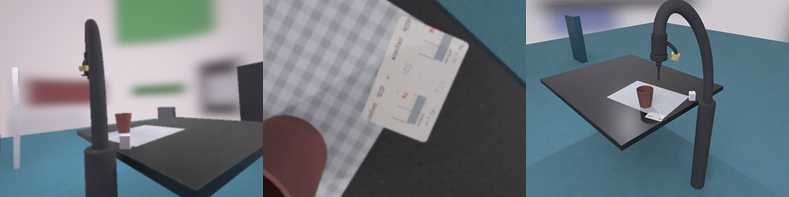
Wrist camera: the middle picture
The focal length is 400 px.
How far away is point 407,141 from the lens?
0.320 meters

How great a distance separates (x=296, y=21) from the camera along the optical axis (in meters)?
0.302

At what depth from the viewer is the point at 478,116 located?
1.004 feet

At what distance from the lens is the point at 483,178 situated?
322mm
